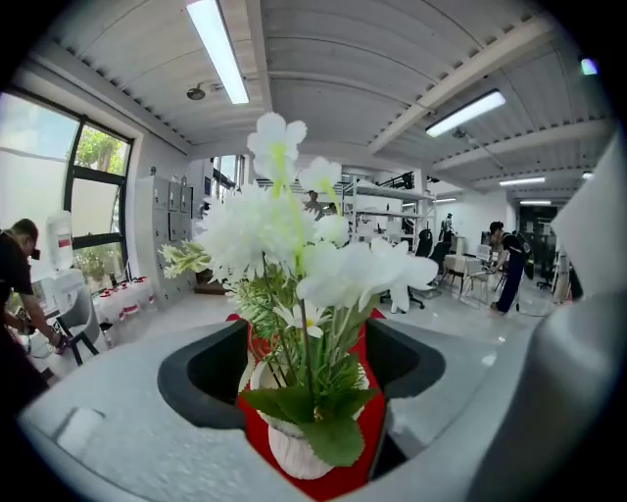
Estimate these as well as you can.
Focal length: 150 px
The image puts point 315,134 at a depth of 2.39 metres.
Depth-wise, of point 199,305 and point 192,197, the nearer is point 199,305.
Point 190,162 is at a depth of 2.42 metres.
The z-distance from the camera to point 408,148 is 2.44 metres.
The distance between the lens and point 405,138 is 2.14 metres.
